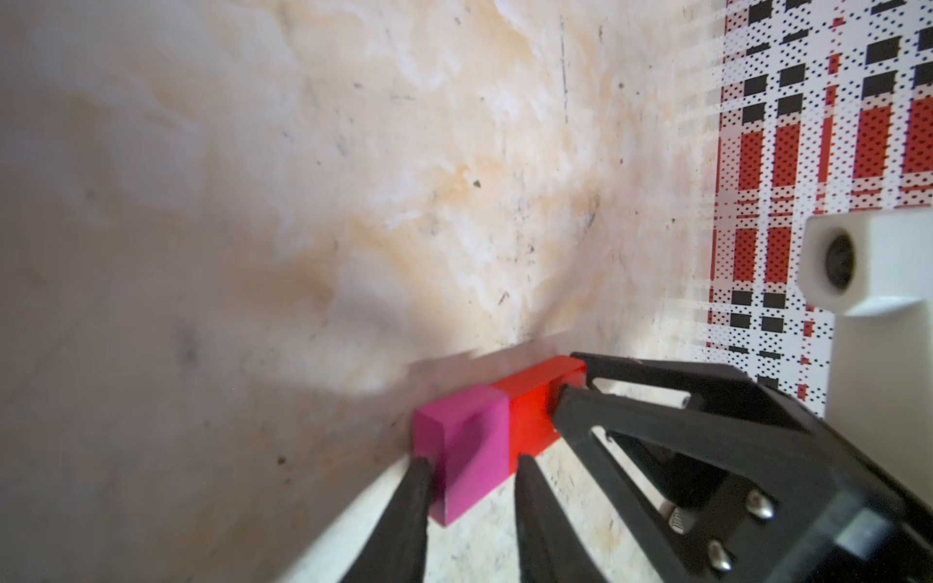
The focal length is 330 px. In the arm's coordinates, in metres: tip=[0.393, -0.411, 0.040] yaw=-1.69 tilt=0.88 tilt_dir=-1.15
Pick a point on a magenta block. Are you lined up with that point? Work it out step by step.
Magenta block: at (464, 434)
Spot straight below the gripper: (456, 464)
Offset right in the image ≈ 0.003 m
Offset up in the image ≈ 0.008 m
Image right, in the arm's axes = (cos(yaw), sin(yaw)) = (cos(-1.69), sin(-1.69)) = (-0.119, -0.993)
Image up, in the arm's axes = (-sin(yaw), cos(yaw)) = (0.993, -0.119)
Move = offset right × image right + offset up × image up = 0.003 × (-0.119, -0.993) + 0.008 × (0.993, -0.119) = (0.008, -0.004) m
Goal = tip + move = (0.393, -0.411) + (0.008, -0.004) = (0.401, -0.415) m
Distance to move = √(0.008² + (-0.004)²) = 0.009 m
Lined up (within 0.02 m)? 0.009 < 0.02, so yes
